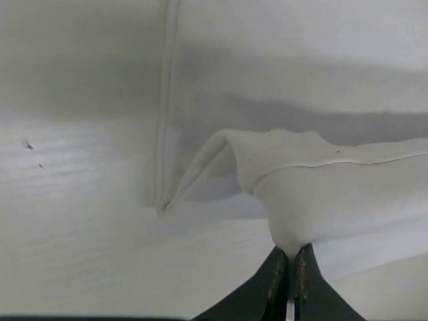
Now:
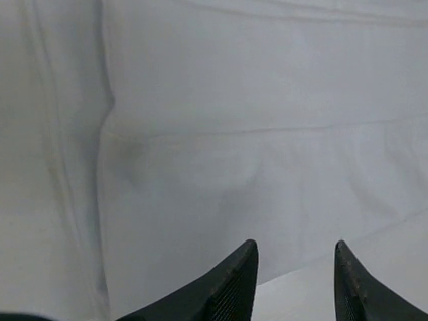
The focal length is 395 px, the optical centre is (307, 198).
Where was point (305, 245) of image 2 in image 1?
[386, 22]
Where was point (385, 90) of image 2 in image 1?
out of view
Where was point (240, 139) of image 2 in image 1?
out of view
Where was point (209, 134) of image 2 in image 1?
out of view
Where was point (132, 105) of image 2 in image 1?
out of view
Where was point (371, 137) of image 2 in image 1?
out of view
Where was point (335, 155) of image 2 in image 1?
out of view
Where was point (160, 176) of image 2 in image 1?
out of view
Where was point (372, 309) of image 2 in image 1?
on the gripper
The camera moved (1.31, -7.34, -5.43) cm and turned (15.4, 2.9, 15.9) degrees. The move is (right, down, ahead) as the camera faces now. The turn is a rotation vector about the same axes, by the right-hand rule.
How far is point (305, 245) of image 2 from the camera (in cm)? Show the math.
Same point in image 1: (386, 22)
Lens distortion: small
Corrected for the turn = (386, 22) rotated by (-15.4, -2.9, -15.9) degrees = (327, 127)
Parallax in y = 127 - 245 = -118 px
Pixels from centre = 127 - 198 = -71 px
Depth = (focal length * move down - pixels from centre * move ahead) / parallax = (395 * (-7.34) - (-71) * (-5.43)) / (-118) = (-2899.3 - 385.53) / (-118) = -3284.83 / (-118) = 27.8 cm
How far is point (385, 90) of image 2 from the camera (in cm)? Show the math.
Same point in image 1: out of view, so can't triangulate
Depth: about 31.1 cm
